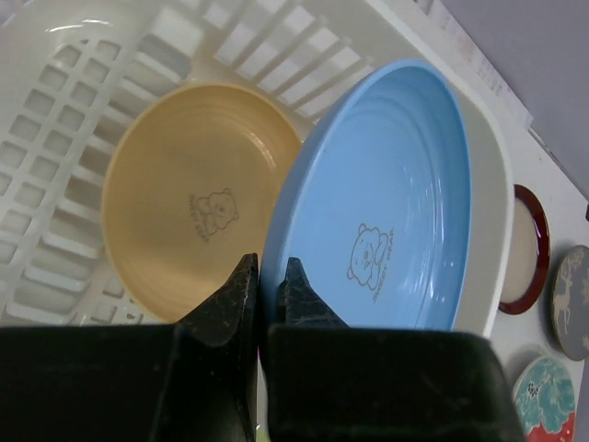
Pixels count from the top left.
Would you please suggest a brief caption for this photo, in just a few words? Gripper holding a blue bear plate
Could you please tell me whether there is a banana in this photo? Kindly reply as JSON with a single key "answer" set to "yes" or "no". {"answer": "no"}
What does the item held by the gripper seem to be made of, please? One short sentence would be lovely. It seems to be made of plastic.
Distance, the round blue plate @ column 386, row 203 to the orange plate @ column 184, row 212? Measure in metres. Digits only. 0.164
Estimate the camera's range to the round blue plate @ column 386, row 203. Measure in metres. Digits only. 0.197
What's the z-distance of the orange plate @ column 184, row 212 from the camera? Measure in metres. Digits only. 0.289
